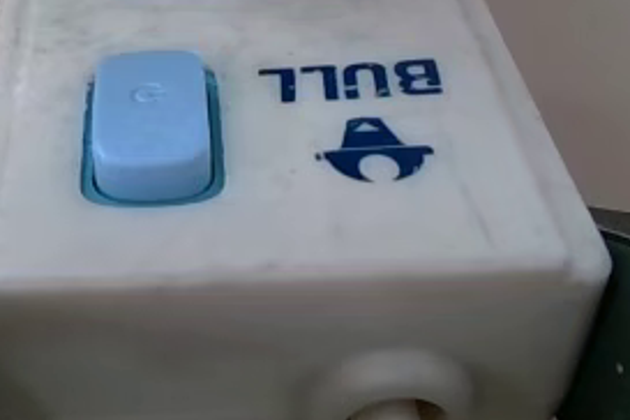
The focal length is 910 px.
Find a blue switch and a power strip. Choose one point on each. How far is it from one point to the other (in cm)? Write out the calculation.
Blue switch: pixel (151, 128), depth ≈ 7.9 cm
Power strip: pixel (268, 197), depth ≈ 7.7 cm
Difference across the image ≈ 1.2 cm
Depth difference = 7.9 − 7.7 = 0.2 cm
Total distance = √(difference across the image² + depth difference²) = √(1.2² + 0.2²) = 1.2 cm
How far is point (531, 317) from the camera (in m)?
0.07
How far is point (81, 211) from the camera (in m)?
0.08
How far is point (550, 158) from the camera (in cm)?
8.0
